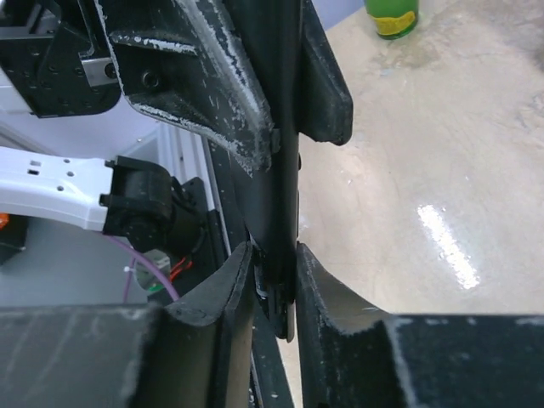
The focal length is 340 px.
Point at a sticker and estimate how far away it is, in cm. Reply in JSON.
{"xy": [389, 25], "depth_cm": 44.5}
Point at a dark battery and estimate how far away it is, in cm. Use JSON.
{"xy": [14, 229], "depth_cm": 64.3}
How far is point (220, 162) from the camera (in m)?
0.527
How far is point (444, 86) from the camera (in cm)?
39.7
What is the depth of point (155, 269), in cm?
43.0
